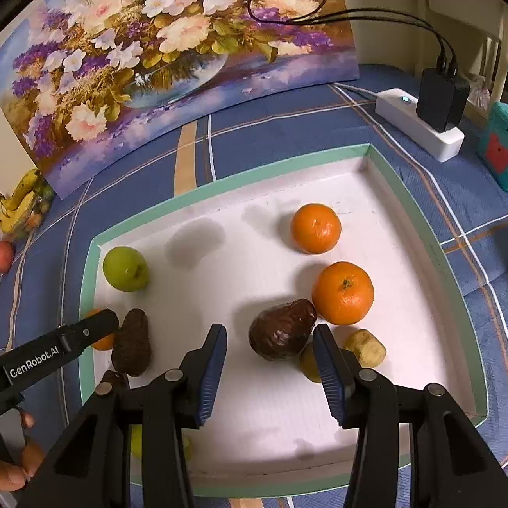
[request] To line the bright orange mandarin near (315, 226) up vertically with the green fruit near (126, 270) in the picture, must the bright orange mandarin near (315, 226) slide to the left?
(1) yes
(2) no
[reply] 1
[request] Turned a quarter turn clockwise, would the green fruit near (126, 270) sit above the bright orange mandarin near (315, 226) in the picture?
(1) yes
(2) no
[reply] 1
